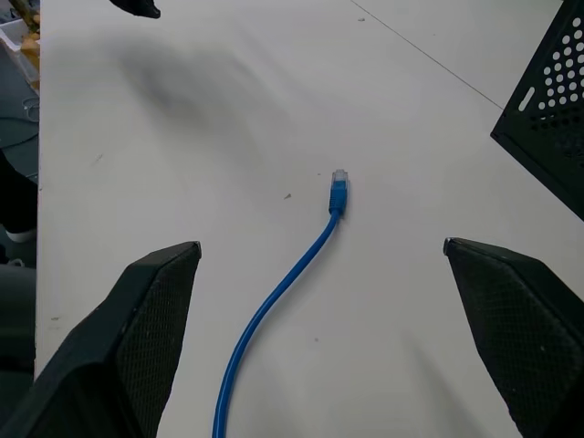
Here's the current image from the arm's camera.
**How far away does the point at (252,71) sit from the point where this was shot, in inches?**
around 13.8in

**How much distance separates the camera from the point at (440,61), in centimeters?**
around 36.4cm

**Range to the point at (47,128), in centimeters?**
around 30.2cm

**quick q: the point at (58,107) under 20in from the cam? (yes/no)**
yes

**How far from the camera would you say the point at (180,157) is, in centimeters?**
around 27.6cm

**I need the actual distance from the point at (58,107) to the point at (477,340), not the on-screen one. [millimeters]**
around 367mm

